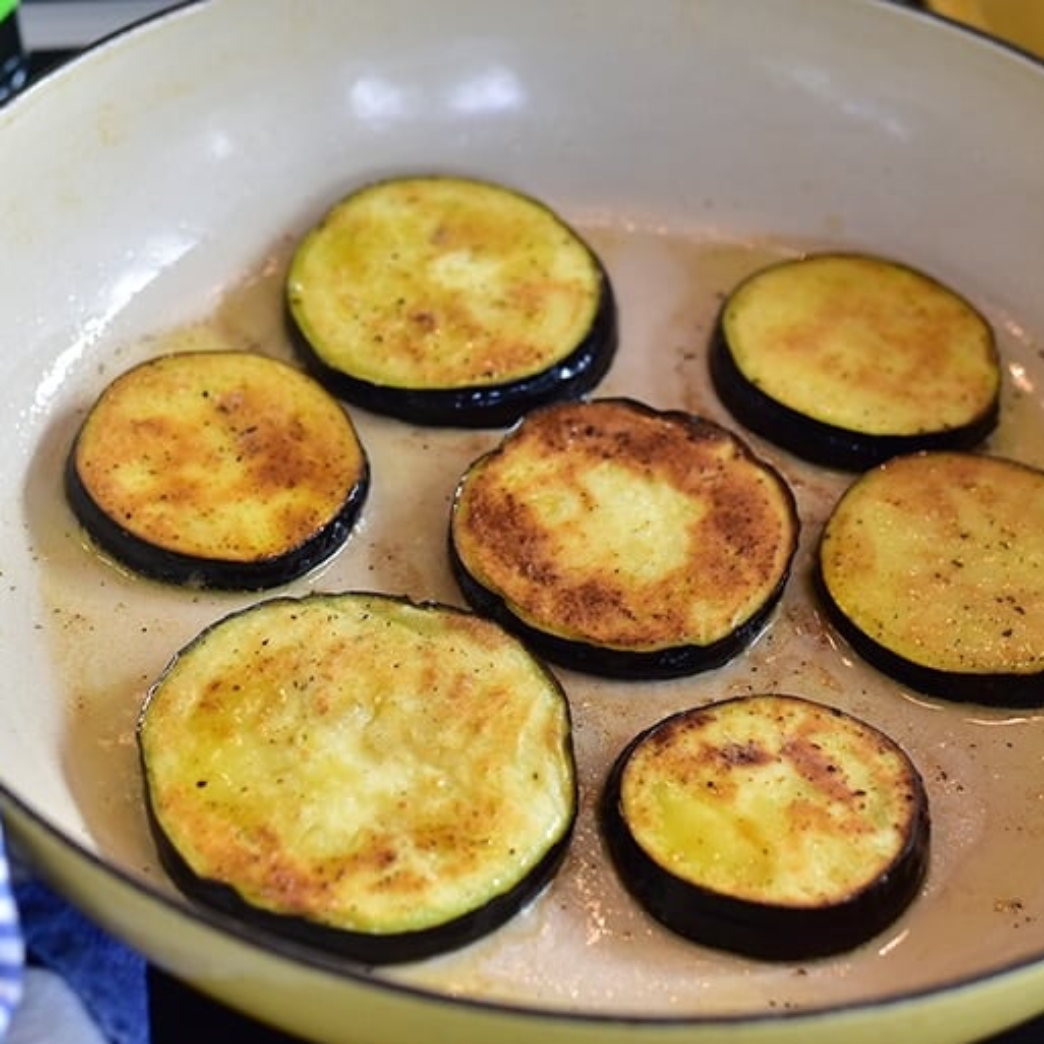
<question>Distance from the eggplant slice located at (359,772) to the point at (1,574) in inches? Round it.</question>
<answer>Approximately 4 inches.</answer>
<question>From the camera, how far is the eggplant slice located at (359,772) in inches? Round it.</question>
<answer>20 inches from the camera.</answer>
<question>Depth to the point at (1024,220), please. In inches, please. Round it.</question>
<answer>26 inches or so.</answer>
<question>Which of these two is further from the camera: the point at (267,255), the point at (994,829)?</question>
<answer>The point at (267,255) sits farther back.</answer>
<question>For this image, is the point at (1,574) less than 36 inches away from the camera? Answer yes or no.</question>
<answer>Yes.</answer>
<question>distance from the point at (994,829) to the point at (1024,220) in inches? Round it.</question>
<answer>About 7 inches apart.</answer>
